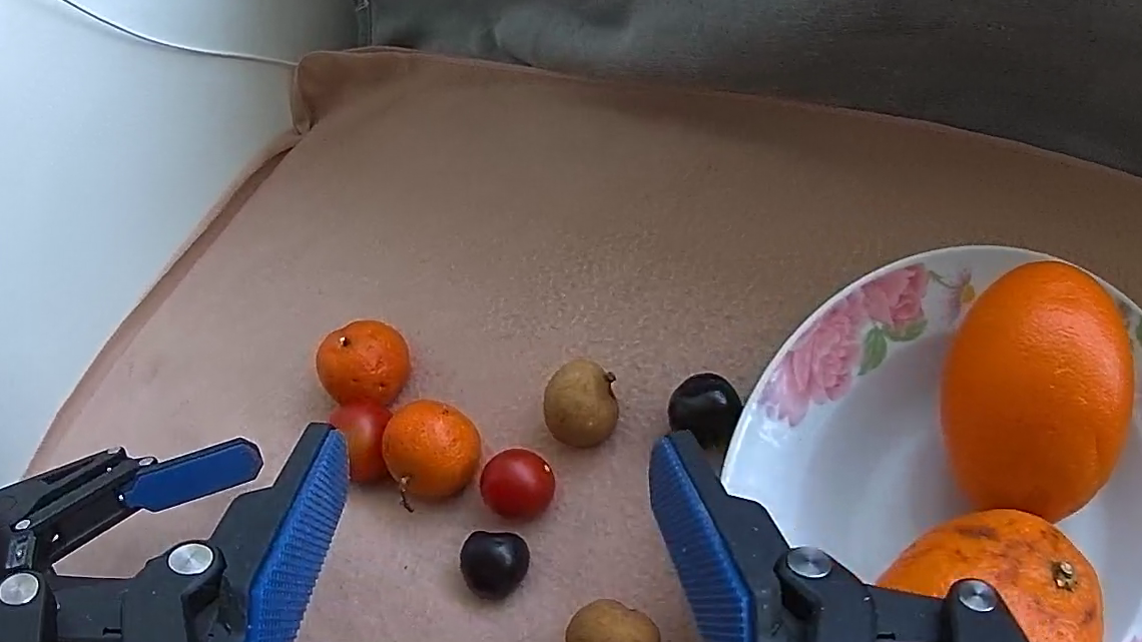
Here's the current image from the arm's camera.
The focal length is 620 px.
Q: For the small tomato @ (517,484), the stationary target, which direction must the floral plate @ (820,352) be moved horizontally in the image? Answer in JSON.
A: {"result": "left"}
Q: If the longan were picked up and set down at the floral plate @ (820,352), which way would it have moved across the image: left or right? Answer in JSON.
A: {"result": "right"}
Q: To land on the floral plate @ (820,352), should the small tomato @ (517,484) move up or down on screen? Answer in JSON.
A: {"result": "up"}
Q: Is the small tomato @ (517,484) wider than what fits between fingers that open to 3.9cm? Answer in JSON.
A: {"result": false}
